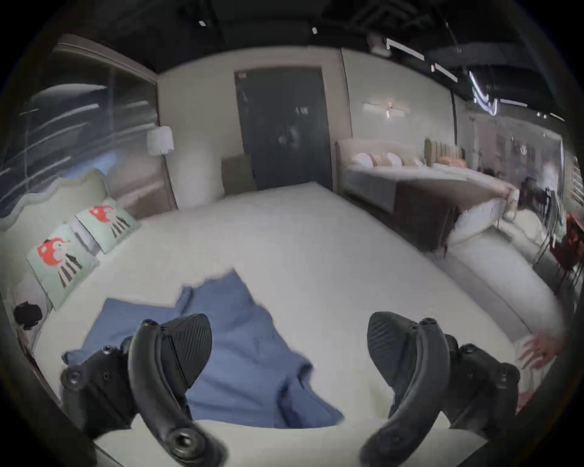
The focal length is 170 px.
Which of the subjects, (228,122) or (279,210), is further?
(228,122)

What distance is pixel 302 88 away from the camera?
7.268ft

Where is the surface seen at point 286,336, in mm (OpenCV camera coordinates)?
(-10, 182, 275)

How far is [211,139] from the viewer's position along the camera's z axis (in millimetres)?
2274

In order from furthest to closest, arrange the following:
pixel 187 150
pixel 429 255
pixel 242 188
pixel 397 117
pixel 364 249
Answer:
pixel 397 117 > pixel 187 150 > pixel 242 188 > pixel 429 255 > pixel 364 249

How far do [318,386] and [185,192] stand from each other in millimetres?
3041

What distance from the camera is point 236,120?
7.382 feet

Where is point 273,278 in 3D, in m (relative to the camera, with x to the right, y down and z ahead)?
(-0.046, 0.110, 0.423)

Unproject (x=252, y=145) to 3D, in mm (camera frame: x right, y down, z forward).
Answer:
(-638, -1425, 2478)

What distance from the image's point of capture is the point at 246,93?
208.0 centimetres

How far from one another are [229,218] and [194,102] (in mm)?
2587

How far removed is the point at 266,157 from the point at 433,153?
3.96m

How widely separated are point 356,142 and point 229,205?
2.53 meters

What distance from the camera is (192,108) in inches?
77.52

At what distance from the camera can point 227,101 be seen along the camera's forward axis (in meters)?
2.08

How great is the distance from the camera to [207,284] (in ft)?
1.34

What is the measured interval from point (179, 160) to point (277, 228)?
8.566ft

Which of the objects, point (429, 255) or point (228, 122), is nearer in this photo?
point (429, 255)

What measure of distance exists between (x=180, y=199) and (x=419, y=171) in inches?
152.79

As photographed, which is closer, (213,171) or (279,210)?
(279,210)

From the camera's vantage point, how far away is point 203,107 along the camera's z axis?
201.9 cm

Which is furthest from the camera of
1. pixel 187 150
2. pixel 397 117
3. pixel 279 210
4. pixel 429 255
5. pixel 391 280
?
pixel 397 117

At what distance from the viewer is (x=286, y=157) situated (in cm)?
268.8
